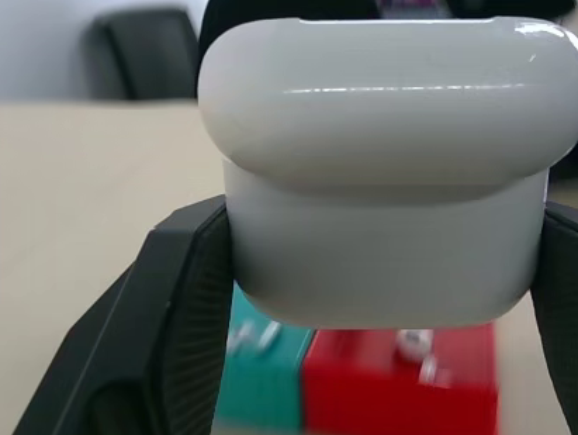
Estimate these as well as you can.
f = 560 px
**Question:** Estimate the camera's range to the spot at 409,200. [centimeters]
**Answer:** 8.1 cm

**Question:** The spot at 263,365 is how far from the camera? [centimeters]
**Answer:** 22.3 cm

**Question:** How far away does the spot at 332,106 sit from the point where this was shot? [centimeters]
**Answer:** 7.3 cm

